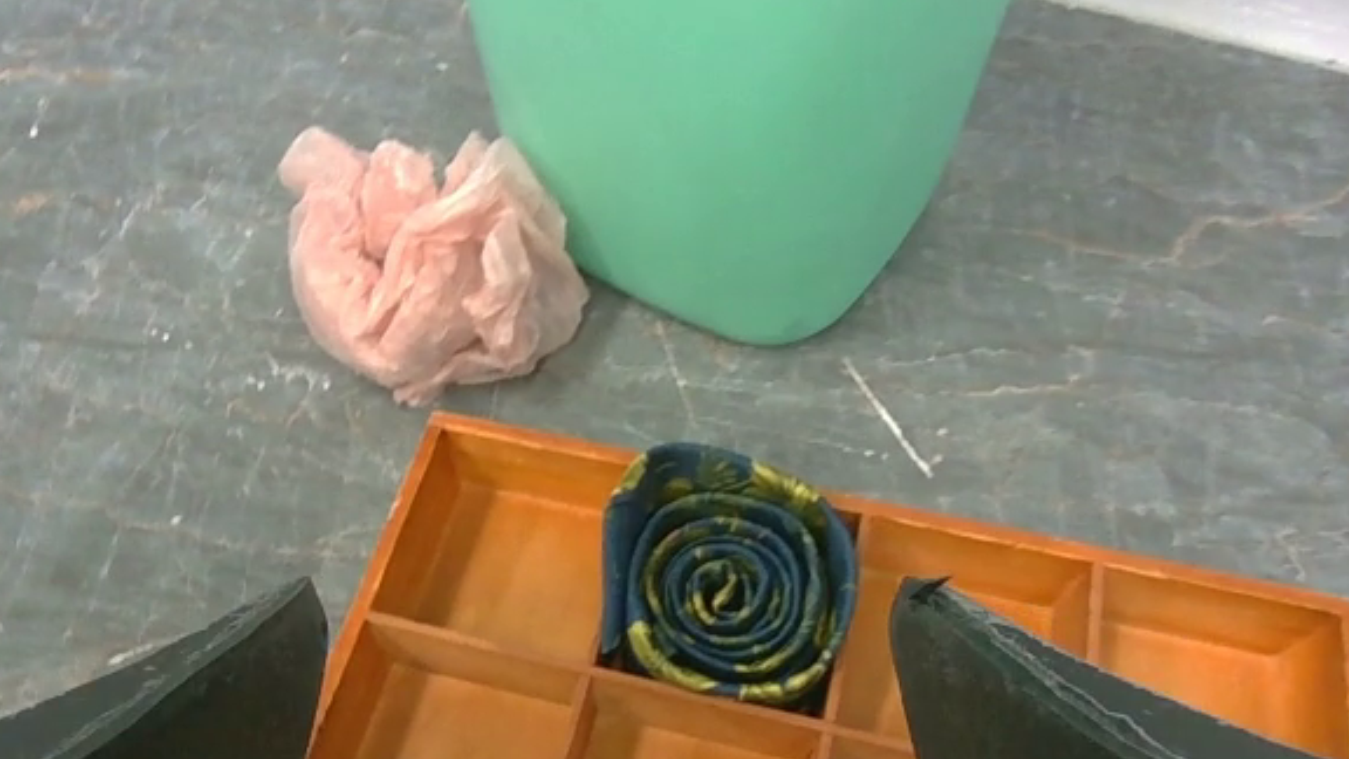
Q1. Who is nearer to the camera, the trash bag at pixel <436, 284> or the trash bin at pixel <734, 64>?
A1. trash bin

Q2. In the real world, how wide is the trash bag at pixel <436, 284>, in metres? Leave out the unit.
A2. 0.116

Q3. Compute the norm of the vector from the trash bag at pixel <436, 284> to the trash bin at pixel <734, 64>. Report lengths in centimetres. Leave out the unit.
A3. 14.8

